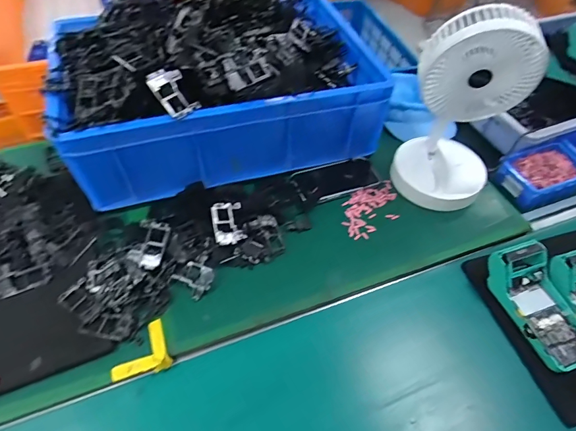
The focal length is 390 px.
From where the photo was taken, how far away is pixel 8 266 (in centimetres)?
55.0

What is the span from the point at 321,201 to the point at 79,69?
413 mm

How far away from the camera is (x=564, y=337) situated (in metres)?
0.504

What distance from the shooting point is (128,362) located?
0.487 metres

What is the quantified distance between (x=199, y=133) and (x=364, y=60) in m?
0.319

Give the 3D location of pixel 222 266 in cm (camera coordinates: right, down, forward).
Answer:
(-9.5, 7.6, 56.5)

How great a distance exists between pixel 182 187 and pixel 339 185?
0.269 m

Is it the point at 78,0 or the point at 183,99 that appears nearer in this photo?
the point at 183,99

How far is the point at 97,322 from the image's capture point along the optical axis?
50.5 cm

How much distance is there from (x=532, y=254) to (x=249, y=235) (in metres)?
0.421

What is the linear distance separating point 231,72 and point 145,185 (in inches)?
8.45

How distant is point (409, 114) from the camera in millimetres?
752

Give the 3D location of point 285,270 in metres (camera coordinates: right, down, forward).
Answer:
(-0.004, 0.083, 0.580)

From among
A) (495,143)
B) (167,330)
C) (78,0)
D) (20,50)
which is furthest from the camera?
(78,0)

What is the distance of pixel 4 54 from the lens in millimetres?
948

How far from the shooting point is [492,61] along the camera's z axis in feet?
1.720

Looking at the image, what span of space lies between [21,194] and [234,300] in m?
0.387

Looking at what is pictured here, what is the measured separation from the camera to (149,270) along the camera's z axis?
54.1 centimetres

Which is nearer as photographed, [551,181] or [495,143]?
[551,181]

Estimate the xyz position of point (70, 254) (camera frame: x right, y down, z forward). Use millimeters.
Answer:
(-316, 58, 576)

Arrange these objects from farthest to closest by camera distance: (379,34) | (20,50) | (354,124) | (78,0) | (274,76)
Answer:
(379,34)
(78,0)
(20,50)
(354,124)
(274,76)

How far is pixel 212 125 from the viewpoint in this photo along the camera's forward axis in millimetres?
566

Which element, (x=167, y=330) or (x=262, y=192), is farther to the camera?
(x=262, y=192)
